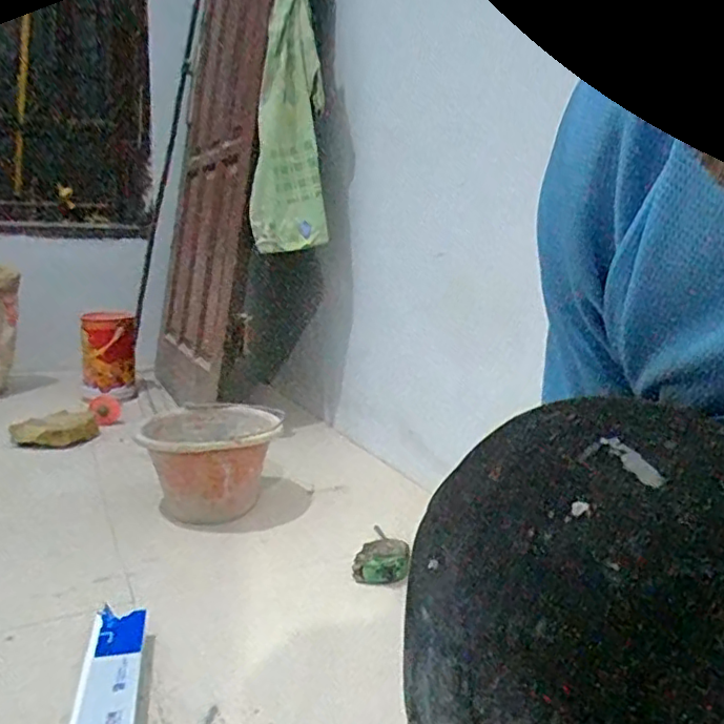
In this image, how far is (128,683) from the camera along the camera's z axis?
0.705 meters

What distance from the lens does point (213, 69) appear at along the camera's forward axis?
1.753 metres

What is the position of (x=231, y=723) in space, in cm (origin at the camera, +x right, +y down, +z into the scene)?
(-14.0, 38.7, 69.6)

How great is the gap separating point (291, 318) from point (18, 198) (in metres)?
0.997

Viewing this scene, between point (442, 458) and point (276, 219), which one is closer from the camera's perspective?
point (442, 458)

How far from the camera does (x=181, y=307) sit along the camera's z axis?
6.599 ft

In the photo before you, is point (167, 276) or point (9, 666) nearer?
point (9, 666)

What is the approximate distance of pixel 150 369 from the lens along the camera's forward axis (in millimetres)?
2019

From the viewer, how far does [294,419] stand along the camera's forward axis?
64.23 inches

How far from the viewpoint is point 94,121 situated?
79.88 inches

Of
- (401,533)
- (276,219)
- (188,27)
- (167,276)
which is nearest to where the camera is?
(401,533)

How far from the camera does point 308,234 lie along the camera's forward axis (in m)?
1.465

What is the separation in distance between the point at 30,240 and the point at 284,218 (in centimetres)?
96.4

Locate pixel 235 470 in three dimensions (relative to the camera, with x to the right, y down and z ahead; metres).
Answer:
(-0.224, 0.192, 1.149)

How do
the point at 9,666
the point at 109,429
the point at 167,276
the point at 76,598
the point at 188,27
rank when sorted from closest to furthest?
the point at 9,666 → the point at 76,598 → the point at 109,429 → the point at 188,27 → the point at 167,276

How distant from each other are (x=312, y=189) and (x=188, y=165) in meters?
0.640

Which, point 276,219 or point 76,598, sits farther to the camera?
point 276,219

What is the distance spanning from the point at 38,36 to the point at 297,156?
0.874 m

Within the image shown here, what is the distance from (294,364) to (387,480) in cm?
47.7

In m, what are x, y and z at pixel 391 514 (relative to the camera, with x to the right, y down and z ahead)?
(0.054, 0.280, 1.187)

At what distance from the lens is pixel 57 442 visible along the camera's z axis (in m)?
1.527

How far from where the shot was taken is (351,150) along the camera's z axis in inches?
58.35

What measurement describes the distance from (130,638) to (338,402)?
3.076 ft
